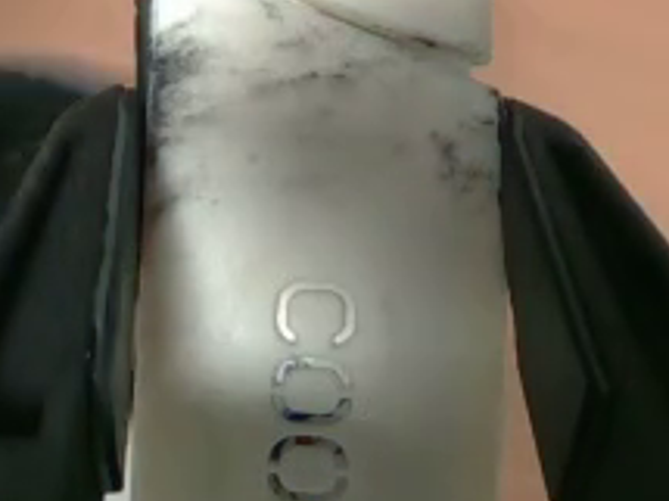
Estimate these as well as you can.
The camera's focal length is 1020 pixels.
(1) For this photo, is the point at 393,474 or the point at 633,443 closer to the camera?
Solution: The point at 633,443 is closest.
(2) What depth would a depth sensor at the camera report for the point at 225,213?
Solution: Looks like 4.5in.
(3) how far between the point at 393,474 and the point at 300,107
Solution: Roughly 1.7in.
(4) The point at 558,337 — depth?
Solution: That's 4.0in.
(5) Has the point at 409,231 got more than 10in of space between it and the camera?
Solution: no
